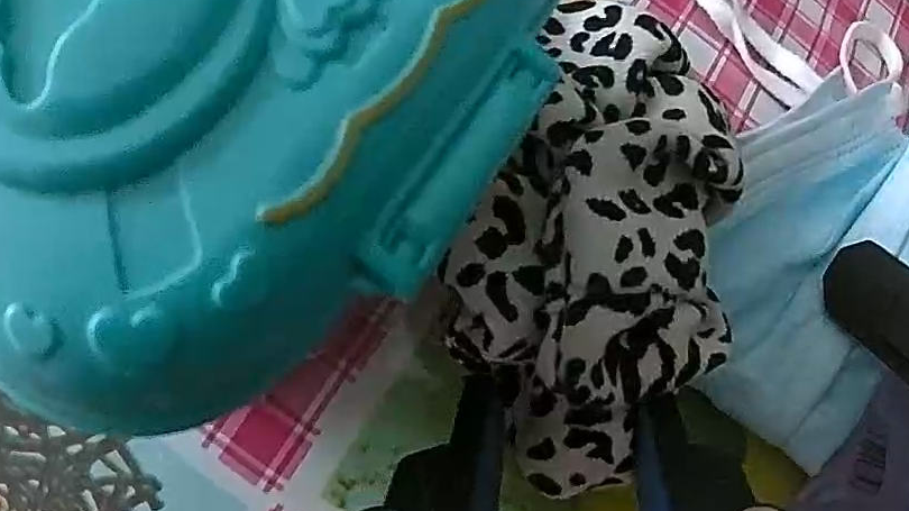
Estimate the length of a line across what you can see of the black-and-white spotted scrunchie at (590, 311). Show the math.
True size ≈ 7.3 cm
Edge pixels: (518, 460), (688, 67)
Apparent size = sqrt((688 - 518)^2 + (460 - 67)^2) = 428 px
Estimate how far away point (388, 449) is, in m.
0.124
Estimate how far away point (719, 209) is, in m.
0.113
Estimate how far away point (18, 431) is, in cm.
9.7
